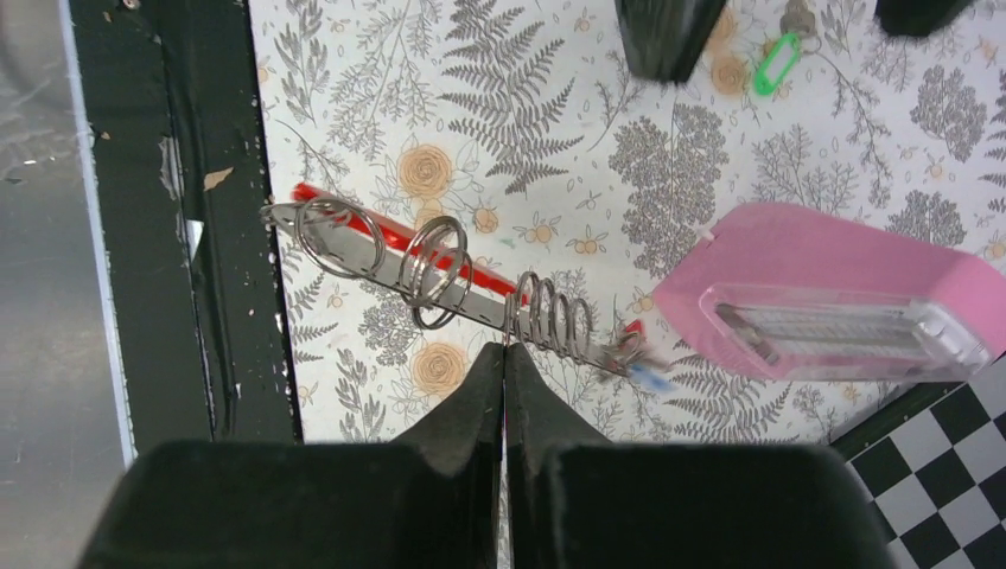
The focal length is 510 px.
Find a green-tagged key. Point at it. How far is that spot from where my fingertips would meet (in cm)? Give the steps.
Where the fingertips would meet: at (505, 353), depth ≈ 14.9 cm
Green-tagged key: at (784, 56), depth ≈ 38.1 cm
Forward = object depth − fingertip depth = 38.1 − 14.9 = 23.2 cm
Right of the fingertips ≈ 20.8 cm
Down from the fingertips ≈ -19.4 cm
Straight-line distance = √(forward² + right² + down²) = √(23.2² + 20.8² + (-19.4)²) = 36.7 cm
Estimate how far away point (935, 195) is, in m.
0.393
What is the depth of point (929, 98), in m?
0.389
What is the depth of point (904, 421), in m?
0.381
